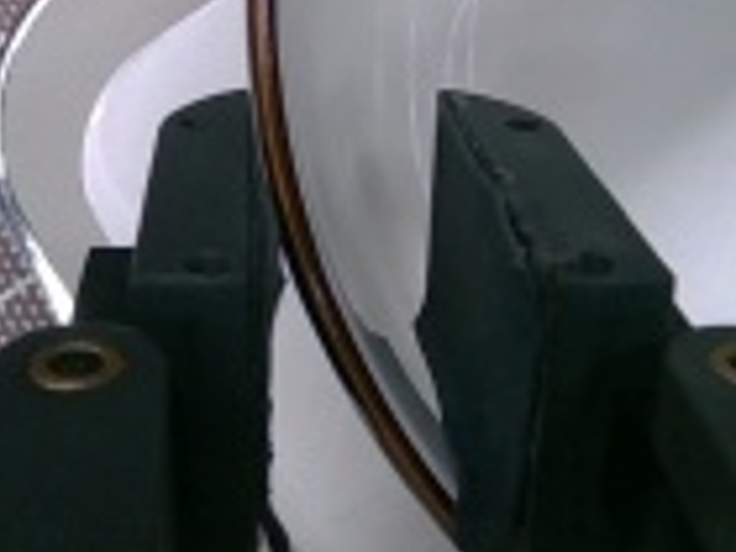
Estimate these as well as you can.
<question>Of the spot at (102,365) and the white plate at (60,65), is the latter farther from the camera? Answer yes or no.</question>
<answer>yes</answer>
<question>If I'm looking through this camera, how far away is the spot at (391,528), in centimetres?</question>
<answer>15.0 centimetres</answer>
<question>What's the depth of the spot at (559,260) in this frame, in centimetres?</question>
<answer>7.7 centimetres</answer>
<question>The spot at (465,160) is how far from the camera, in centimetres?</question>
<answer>9.0 centimetres</answer>
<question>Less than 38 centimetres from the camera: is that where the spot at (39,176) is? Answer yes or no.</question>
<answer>yes</answer>
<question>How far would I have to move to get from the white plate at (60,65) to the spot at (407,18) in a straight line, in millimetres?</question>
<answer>65 millimetres</answer>
